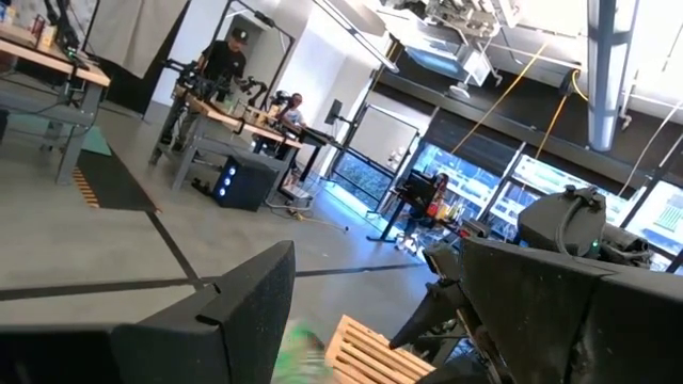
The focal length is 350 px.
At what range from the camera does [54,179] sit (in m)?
2.49

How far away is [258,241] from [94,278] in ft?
4.63

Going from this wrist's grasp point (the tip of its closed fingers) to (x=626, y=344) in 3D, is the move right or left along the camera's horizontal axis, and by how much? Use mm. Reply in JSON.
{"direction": "right", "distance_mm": 31}

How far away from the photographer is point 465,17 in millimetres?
3753

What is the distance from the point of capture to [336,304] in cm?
268.3

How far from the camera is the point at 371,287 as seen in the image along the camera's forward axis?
10.683 ft

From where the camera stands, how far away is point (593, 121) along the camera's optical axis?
3109 millimetres

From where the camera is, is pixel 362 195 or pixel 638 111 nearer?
pixel 638 111

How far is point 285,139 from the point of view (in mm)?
3746

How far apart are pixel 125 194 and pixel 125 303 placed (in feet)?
4.24

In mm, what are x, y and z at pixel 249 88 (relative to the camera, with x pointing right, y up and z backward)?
(-994, 1118, -3584)

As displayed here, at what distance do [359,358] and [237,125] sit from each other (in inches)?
122.38

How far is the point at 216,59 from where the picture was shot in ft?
11.09

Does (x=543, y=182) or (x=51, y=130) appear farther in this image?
(x=543, y=182)

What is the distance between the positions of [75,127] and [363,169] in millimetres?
3718

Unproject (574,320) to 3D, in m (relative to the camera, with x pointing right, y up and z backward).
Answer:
(0.040, -0.022, -0.060)

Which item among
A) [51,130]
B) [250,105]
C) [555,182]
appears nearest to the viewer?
[51,130]

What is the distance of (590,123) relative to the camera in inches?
126.68

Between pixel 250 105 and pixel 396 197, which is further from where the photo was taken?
pixel 396 197

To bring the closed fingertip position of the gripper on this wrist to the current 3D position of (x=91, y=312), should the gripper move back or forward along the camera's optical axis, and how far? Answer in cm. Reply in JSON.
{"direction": "forward", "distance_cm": 149.5}

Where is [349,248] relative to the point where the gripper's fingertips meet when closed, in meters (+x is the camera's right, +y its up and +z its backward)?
(0.044, -0.583, -3.860)

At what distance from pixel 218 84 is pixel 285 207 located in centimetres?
161.2

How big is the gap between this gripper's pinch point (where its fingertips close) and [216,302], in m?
0.06

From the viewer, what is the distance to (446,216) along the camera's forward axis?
479.7 centimetres

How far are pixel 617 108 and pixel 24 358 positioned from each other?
363.7 centimetres

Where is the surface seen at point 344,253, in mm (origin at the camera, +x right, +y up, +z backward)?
(-7, -628, -3758)

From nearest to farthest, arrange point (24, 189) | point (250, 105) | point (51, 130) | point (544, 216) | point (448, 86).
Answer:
point (544, 216)
point (24, 189)
point (51, 130)
point (250, 105)
point (448, 86)
